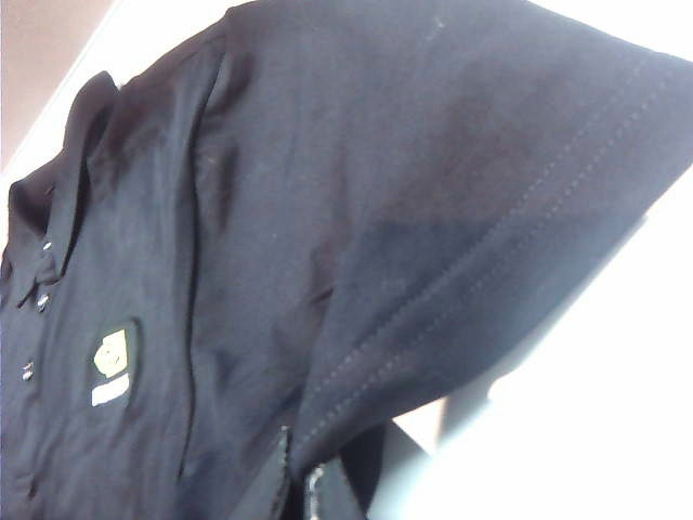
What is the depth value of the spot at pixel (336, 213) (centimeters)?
14.9 cm
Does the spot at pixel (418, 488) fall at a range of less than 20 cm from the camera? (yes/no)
yes
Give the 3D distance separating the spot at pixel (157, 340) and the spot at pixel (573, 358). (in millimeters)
173 mm
